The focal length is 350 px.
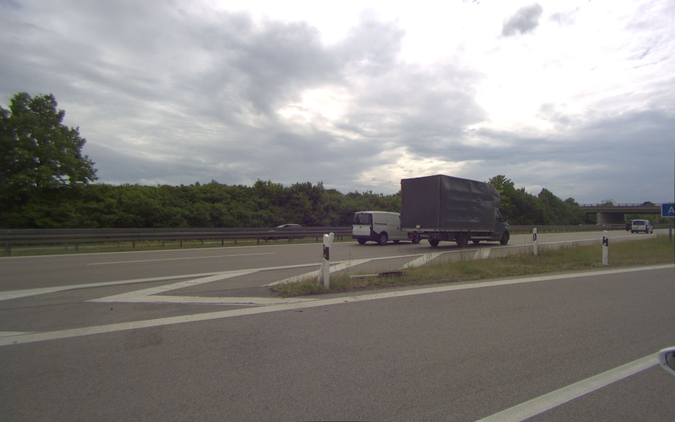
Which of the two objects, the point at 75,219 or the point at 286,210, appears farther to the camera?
the point at 286,210

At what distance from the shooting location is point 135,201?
3203cm

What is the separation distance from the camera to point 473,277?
7.95 metres

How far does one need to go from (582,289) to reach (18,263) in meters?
14.1

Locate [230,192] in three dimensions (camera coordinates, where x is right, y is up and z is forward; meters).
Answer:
(-13.06, 2.38, 41.42)

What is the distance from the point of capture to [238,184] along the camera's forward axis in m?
42.7

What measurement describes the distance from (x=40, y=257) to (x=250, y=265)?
7274 millimetres

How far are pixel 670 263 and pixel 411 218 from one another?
836 centimetres

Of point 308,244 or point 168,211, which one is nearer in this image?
point 308,244

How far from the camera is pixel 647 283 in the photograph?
771 centimetres

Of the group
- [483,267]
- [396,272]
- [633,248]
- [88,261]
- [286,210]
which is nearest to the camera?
[396,272]

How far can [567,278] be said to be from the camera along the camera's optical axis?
8.21m

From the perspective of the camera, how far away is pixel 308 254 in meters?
12.6

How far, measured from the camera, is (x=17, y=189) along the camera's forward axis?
26.8 m

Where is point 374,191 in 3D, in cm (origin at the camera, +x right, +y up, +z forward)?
(165, 99, 1656)

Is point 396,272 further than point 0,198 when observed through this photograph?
No

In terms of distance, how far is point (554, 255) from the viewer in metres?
12.3

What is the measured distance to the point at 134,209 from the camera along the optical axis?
31.5 meters

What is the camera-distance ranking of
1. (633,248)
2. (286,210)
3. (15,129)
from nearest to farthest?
(633,248)
(15,129)
(286,210)

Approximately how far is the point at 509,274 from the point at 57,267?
1137 centimetres

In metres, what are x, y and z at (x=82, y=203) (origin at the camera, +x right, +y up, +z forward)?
(-22.21, 0.85, 29.88)

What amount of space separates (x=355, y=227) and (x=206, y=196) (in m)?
26.7

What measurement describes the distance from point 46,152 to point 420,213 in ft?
101
